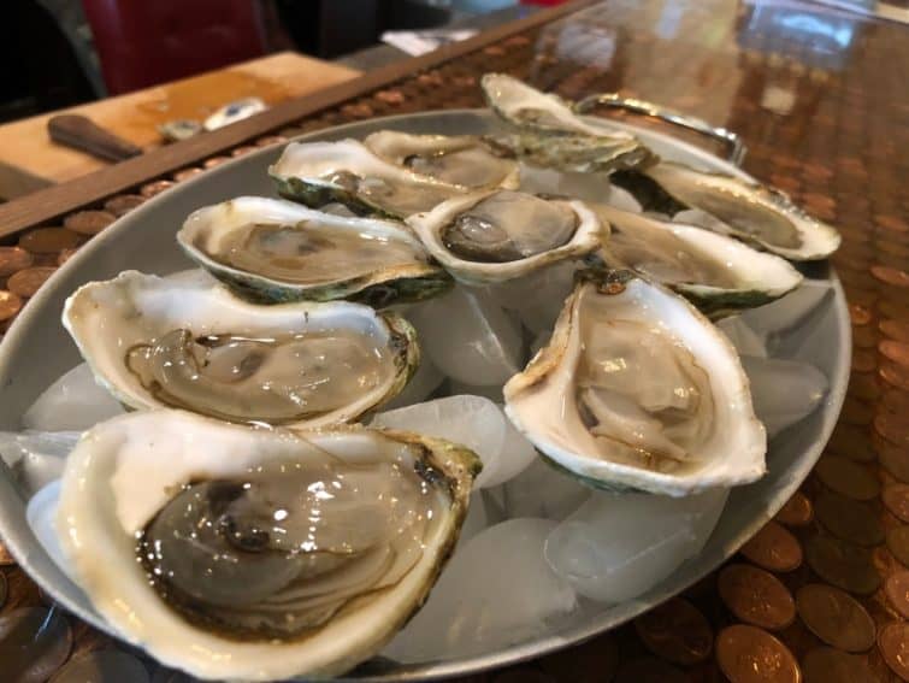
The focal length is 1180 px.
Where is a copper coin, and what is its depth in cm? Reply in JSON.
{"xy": [676, 633], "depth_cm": 26.4}
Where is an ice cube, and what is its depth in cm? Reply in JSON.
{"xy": [488, 598], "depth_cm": 25.5}
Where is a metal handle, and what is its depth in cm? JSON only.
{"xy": [668, 118], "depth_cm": 46.5}
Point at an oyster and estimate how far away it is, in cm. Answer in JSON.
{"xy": [238, 351], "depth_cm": 29.8}
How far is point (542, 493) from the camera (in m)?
0.279
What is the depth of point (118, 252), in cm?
32.8
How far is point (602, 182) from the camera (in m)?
0.396
